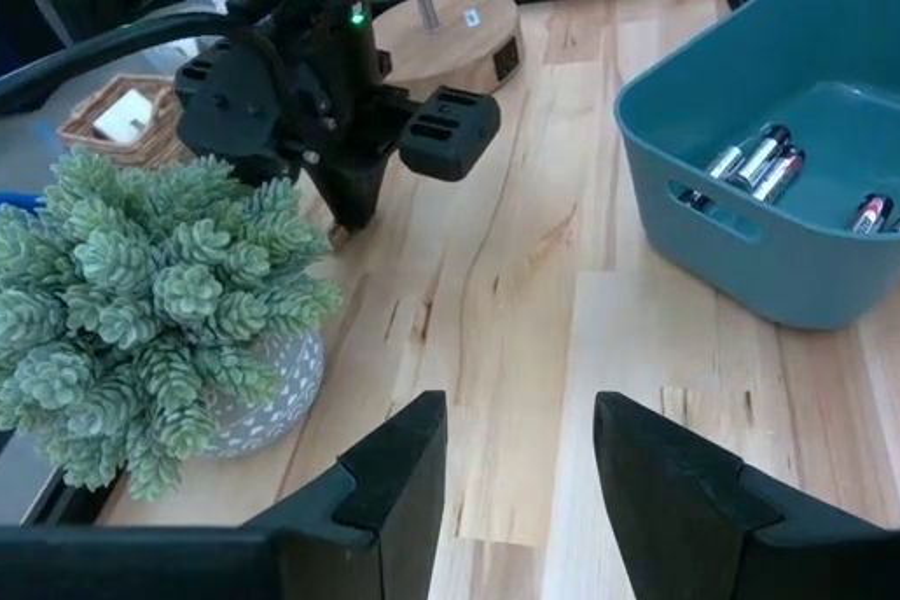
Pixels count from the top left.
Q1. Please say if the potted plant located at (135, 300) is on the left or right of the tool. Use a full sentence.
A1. Horizontally, the potted plant located at (135, 300) is offset from the gripper to the left.

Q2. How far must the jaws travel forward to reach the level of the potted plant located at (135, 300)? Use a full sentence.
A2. The forward offset of the potted plant located at (135, 300) from the gripper's fingertips along the tool axis is 3.4 inches.

